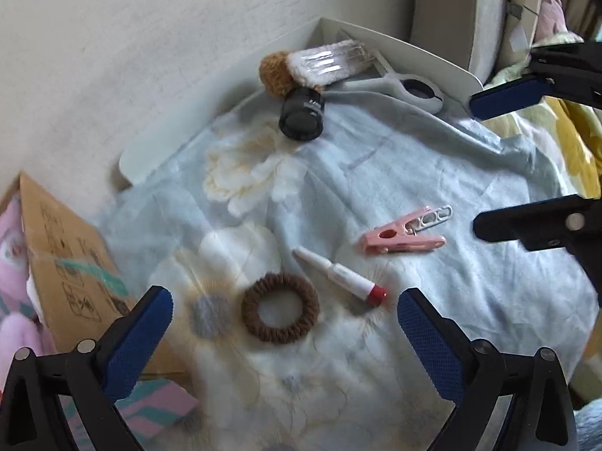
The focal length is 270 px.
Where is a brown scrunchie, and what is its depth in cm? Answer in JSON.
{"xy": [252, 311], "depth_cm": 18.1}
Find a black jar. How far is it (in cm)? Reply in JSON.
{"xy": [302, 113], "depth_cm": 22.2}
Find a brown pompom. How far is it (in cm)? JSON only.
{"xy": [276, 73], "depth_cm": 23.1}
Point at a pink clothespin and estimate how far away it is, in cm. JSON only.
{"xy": [401, 238], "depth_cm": 18.4}
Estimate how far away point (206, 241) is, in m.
0.223
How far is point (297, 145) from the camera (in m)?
0.244
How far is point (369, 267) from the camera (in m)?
0.190
